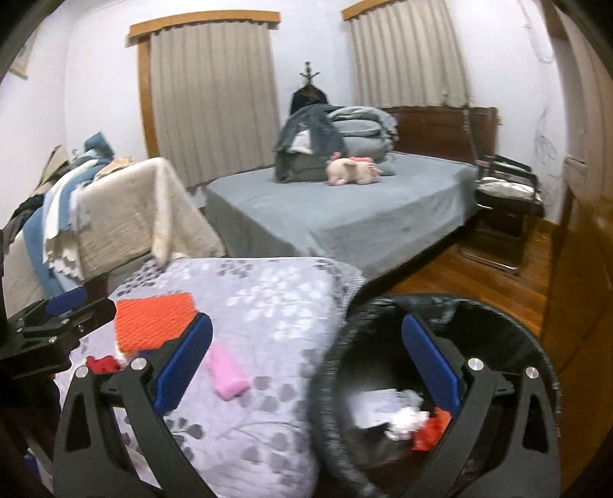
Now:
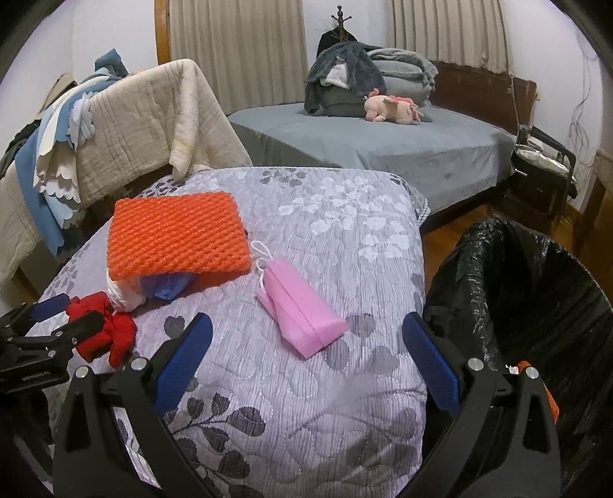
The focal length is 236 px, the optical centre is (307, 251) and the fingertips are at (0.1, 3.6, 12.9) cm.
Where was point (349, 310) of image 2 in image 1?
[257, 374]
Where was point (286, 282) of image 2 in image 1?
[218, 357]
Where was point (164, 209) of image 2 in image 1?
[149, 308]
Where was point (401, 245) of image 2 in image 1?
[303, 327]
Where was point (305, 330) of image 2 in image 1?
[225, 384]
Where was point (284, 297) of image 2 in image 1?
[216, 365]
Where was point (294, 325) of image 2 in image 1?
[219, 382]
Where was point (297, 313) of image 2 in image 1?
[222, 375]
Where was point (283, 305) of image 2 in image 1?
[216, 370]
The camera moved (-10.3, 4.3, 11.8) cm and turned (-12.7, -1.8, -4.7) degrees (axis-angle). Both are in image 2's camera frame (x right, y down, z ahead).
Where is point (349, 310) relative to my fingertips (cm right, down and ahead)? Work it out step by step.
Match in image 1: (257, 374)
Lens distortion: too large to triangulate
Depth by eye ≈ 18.8 cm
Right of the camera ≈ 3.4 cm
Down from the camera ≈ 4.9 cm
From the fingertips = (right, down, depth) − fingertips = (3.4, 4.9, 18.8) − (0.1, 3.6, 12.9) = (3.3, 1.3, 5.9) cm
Between the fingers? no
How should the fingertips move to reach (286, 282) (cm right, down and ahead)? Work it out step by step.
Match in image 1: (218, 357)
Lens distortion: too large to triangulate
Depth by eye ≈ 18.7 cm
Right of the camera = (x − centre x) × depth ÷ focal length = (286 − 307) × 18.7 ÷ 236 = -1.7 cm
Down from the camera = (y − centre y) × depth ÷ focal length = (282 − 251) × 18.7 ÷ 236 = 2.5 cm
From the fingertips = (right, down, depth) − fingertips = (-1.7, 2.5, 18.7) − (0.1, 3.6, 12.9) = (-1.8, -1.1, 5.8) cm
Between the fingers? no
